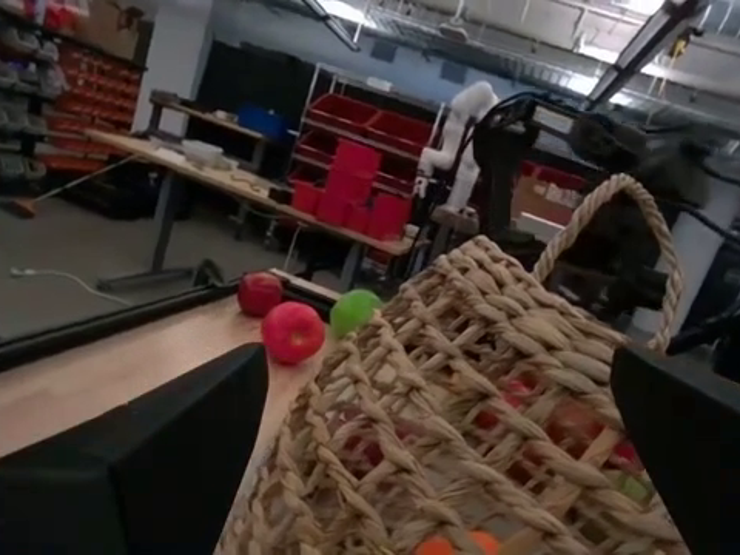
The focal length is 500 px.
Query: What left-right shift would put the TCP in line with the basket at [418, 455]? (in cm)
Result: Left: 0.5 centimeters
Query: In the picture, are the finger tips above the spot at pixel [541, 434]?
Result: Yes
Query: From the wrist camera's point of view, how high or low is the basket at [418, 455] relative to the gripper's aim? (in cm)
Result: Down: 6.3 centimeters
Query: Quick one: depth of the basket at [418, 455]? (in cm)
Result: 17.7 centimeters
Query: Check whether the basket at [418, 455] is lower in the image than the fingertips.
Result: Yes
